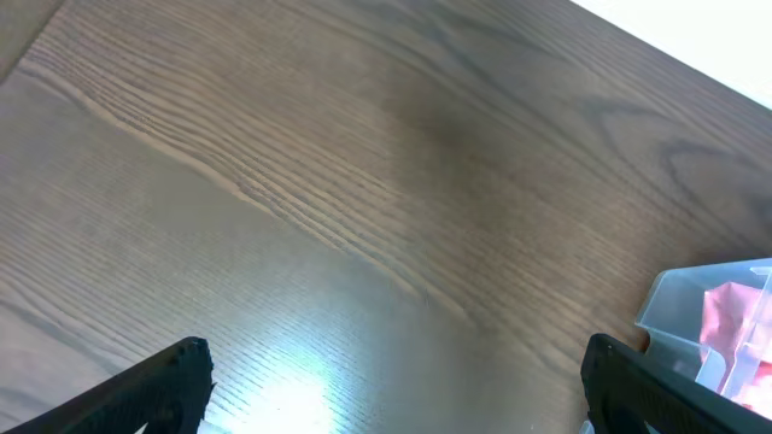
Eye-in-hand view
How far to the left or right of where the gripper is pointing is the pink garment near (730, 330)? Report lengths in cm. Just the number. Count right as positive.
=> 28.2
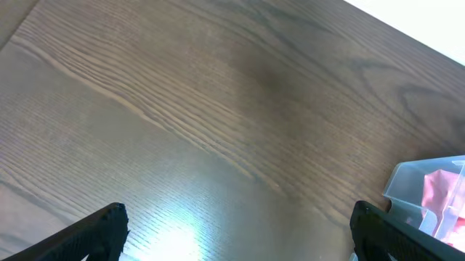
How far to the left or right of where the gripper is pointing is the pink garment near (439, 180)? Report lengths in cm. Just the number. Count right as positive.
=> 28.9
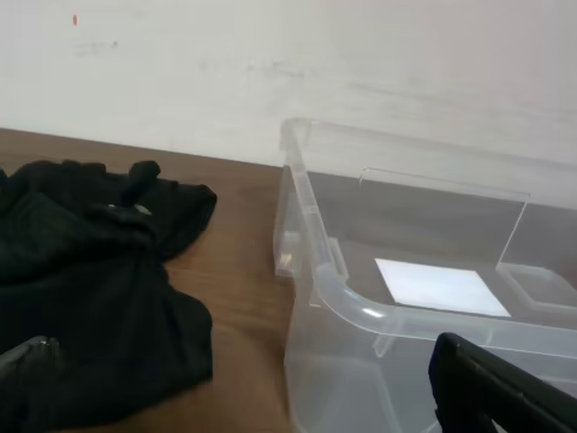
How far to the left or right of where the gripper is pointing is the dark garment near (46, 270)? Report lengths in cm. Just the number. Positive means right.
=> -13.1
